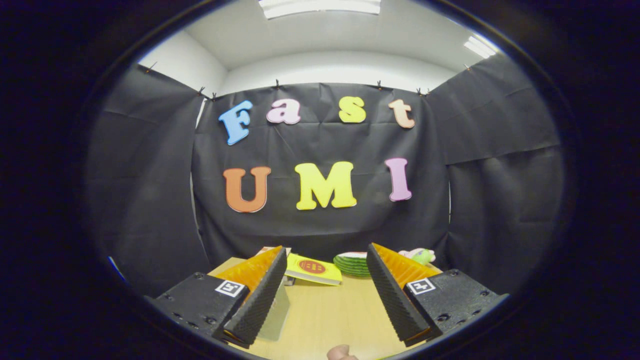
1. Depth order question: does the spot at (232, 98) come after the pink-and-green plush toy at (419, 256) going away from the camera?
yes
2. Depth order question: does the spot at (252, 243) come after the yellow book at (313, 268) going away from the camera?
yes
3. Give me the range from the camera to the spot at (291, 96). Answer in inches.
approx. 41.2in
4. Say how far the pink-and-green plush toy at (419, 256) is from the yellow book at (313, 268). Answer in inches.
approx. 19.5in
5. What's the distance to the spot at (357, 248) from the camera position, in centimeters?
approx. 94.0cm
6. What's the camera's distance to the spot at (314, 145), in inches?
approx. 39.4in
